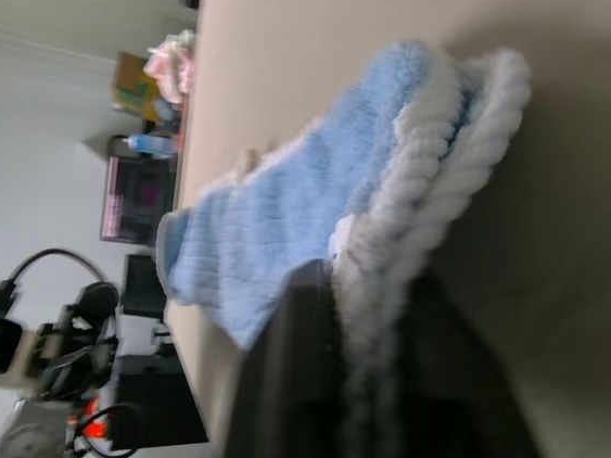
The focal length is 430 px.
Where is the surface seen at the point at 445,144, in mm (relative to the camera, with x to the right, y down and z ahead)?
(24, -15, 74)

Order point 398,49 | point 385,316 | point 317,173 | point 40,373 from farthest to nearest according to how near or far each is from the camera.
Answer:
point 40,373, point 317,173, point 398,49, point 385,316

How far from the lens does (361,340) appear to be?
0.063 metres

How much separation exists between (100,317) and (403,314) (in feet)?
1.133

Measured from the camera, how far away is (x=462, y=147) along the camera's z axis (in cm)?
7.4

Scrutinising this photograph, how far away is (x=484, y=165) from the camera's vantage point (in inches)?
2.87

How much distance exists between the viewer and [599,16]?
3.25 inches

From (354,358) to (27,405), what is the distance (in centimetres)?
42.3

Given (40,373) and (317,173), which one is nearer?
(317,173)

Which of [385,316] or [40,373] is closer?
[385,316]

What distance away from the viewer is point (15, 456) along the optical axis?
0.363 metres

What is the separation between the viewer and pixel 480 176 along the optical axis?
0.239 feet

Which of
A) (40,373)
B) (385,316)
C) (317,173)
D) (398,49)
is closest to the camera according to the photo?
(385,316)

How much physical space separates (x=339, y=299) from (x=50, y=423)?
0.417 metres

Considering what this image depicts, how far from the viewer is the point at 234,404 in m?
0.063

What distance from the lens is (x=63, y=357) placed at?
0.325 m

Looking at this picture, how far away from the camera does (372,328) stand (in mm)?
64

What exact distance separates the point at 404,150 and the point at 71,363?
329mm

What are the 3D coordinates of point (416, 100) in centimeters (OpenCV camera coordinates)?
(2.1, -2.4, 8.0)

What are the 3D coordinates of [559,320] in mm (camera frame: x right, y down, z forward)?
(51, 18, 84)

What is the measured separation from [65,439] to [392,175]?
0.431 metres
